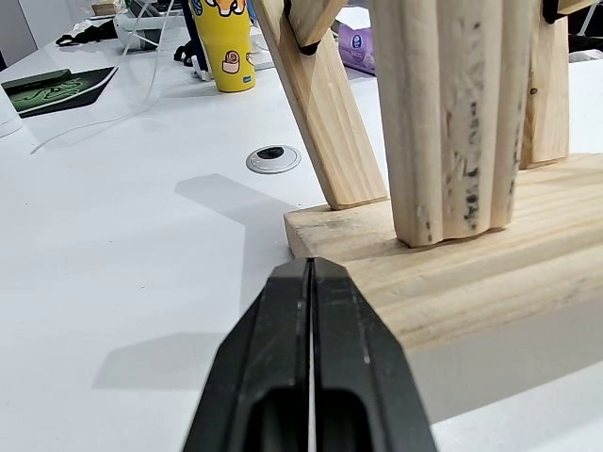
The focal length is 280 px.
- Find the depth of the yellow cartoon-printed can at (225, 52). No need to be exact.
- 0.44 m.
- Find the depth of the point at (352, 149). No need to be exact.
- 0.18 m.
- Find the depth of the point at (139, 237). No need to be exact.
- 0.22 m.
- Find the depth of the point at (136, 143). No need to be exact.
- 0.35 m.
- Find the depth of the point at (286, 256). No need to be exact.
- 0.20 m.
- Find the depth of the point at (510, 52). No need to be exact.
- 0.10 m.
